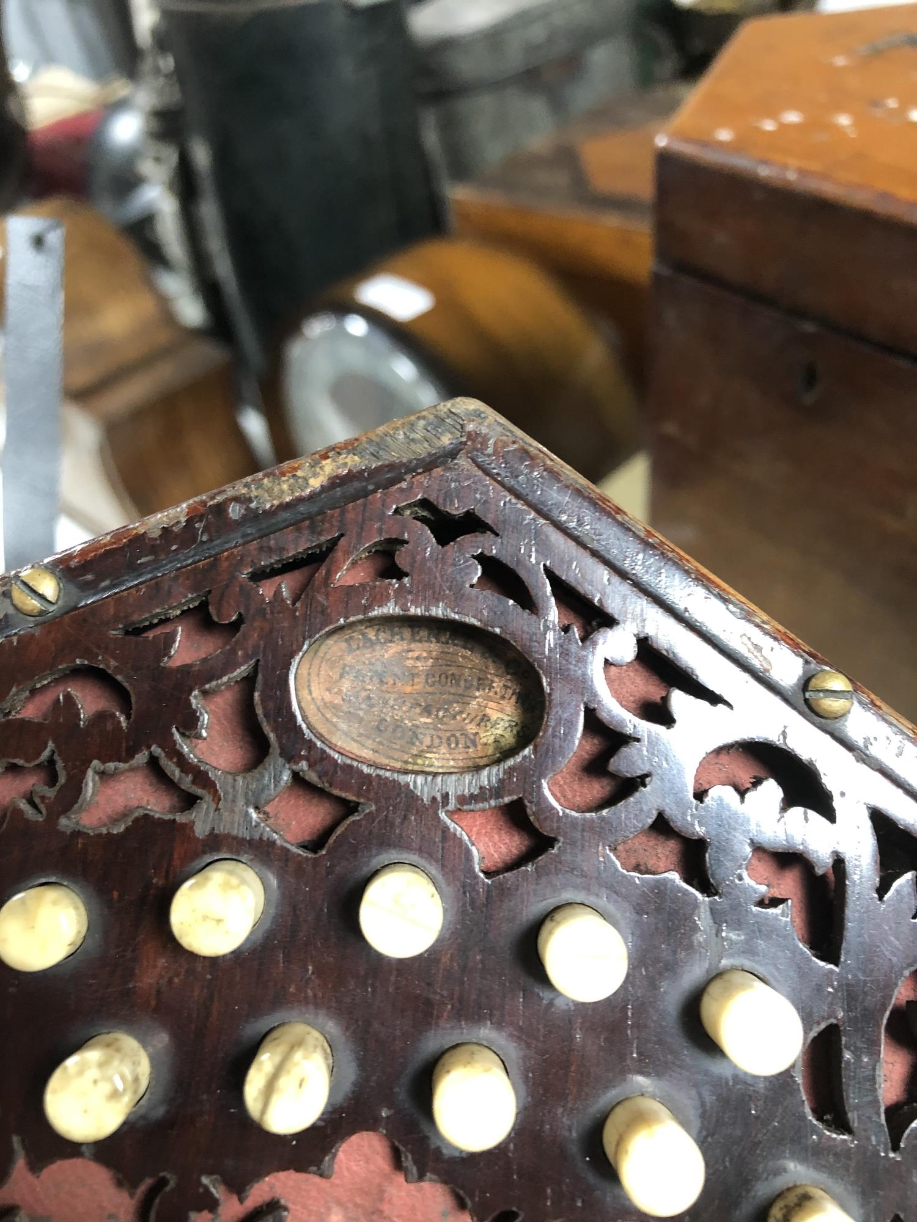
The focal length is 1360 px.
For this image, determine the depth of the oval brass label. No need to be exact.
0.15 m
Which is nearer to us in this shot, the bone button located at (96, 1087) or pixel (883, 247)?
the bone button located at (96, 1087)
Work out how far the bone button located at (96, 1087) is from the oval brass label located at (418, 694). No need to be exact.
0.05 m
What's the straight distance from pixel (883, 247) over to pixel (754, 784)? No need to be exact.
0.10 m
Depth to pixel (672, 795), please. No need to be exact.
0.15 m
How much distance separates the camera from pixel (114, 863)? No need to be exact.
0.15 m
Tell me the distance from the viewpoint to pixel (754, 784). No need to be exact.
0.15 m
